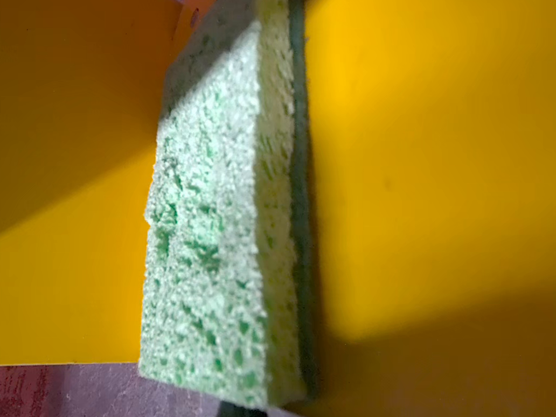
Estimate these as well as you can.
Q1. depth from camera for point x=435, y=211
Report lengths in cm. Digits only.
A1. 7.2

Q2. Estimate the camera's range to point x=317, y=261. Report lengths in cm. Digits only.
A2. 9.2

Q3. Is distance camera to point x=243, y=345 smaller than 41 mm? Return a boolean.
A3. False

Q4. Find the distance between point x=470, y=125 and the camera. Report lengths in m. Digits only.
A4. 0.069

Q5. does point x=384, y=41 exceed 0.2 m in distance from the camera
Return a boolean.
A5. False

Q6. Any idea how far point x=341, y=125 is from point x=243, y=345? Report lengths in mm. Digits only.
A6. 54

